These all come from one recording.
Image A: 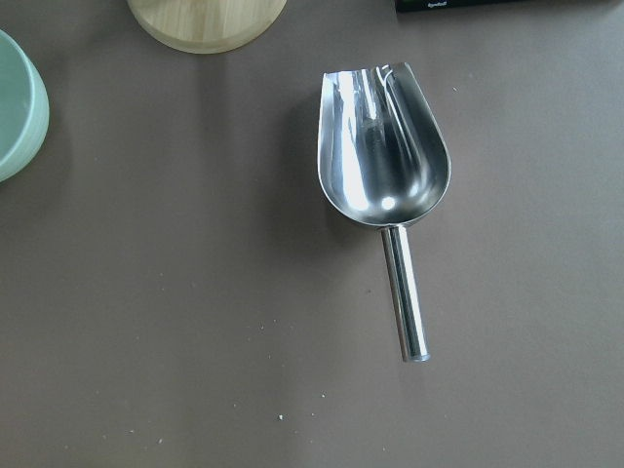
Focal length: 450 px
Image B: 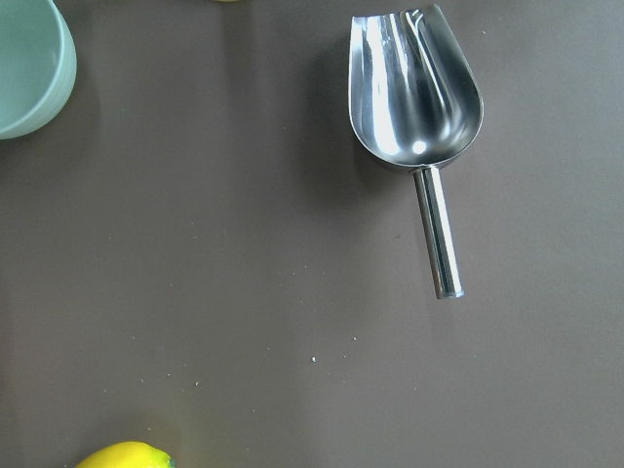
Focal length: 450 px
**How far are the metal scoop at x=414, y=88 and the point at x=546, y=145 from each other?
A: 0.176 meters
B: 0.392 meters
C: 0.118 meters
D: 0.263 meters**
C

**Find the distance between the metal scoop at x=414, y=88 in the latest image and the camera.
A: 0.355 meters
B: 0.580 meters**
A

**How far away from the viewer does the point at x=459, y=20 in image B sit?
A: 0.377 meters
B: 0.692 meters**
A

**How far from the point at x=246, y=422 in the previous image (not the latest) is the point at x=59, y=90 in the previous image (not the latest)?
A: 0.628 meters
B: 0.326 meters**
B

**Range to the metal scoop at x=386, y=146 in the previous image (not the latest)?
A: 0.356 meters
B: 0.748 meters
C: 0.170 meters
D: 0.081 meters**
A

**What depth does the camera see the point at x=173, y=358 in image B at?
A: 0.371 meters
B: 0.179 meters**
A

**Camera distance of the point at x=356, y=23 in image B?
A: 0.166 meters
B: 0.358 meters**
B

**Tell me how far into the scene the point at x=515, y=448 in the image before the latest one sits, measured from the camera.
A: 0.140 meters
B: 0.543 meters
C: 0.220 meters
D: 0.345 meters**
D

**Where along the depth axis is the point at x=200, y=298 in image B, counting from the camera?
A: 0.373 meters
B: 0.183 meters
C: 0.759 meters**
A

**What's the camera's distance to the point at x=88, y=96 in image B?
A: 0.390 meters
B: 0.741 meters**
A

